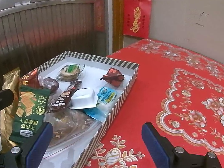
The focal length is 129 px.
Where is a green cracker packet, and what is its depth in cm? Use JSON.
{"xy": [29, 111], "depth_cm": 17.4}
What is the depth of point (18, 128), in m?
0.159
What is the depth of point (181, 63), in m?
0.390
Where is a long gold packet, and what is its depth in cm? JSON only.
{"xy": [6, 121], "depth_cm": 15.9}
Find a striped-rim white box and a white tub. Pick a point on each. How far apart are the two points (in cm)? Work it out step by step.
Striped-rim white box: pixel (115, 111), depth: about 19.6 cm
White tub: pixel (83, 99), depth: about 18.8 cm
Offset in the image plane: about 5.2 cm
Depth offset = 19.6 - 18.8 = 0.8 cm
Total distance = sqrt(offset in the image plane^2 + depth offset^2) = sqrt(5.2^2 + 0.8^2) = 5.3 cm
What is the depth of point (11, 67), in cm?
37.8
